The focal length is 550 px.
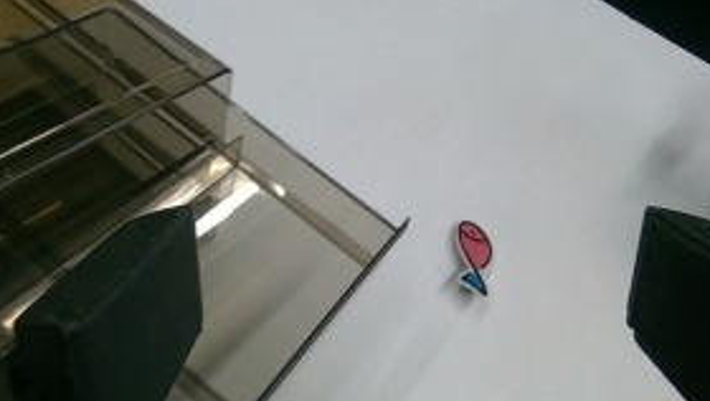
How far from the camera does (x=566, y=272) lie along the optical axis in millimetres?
316

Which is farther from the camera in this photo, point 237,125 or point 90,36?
point 90,36

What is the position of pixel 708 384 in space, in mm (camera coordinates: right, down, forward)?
(52, 27, 79)

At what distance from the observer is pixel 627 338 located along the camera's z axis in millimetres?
299

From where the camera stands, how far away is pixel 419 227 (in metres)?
0.309

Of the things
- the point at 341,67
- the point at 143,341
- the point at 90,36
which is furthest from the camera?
the point at 341,67

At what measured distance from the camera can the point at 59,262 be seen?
0.591 feet

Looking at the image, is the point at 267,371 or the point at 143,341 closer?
the point at 143,341

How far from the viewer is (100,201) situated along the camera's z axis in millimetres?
183

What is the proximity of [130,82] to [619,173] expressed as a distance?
32.3cm

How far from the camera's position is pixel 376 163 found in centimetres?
33.1

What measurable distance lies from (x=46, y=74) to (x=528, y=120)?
0.301m

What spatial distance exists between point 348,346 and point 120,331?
0.629 ft

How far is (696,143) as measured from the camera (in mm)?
431

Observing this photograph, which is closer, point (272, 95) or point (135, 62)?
point (135, 62)

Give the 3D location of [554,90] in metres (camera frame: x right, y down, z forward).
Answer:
(0.156, -0.086, 0.426)

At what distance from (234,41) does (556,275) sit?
0.250 meters

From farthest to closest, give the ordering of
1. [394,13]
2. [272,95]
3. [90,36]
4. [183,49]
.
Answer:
[394,13]
[272,95]
[90,36]
[183,49]

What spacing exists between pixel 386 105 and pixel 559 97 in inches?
5.87

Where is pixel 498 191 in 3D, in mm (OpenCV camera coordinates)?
(90, -6, 342)

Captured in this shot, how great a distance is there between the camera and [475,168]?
1.147 ft

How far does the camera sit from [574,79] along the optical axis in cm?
44.2

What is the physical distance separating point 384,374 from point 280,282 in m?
0.065
